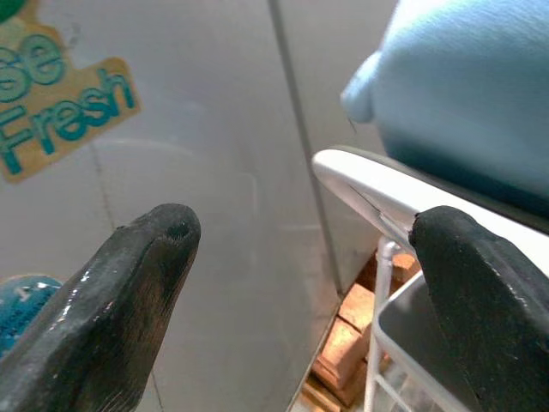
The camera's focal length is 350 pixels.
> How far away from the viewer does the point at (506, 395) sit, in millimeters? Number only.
64
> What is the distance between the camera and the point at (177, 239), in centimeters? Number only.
8.6
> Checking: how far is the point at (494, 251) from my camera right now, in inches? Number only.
2.8
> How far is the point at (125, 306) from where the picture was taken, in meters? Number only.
0.061
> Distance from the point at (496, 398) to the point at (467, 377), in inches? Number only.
0.4
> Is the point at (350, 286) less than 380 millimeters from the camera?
No
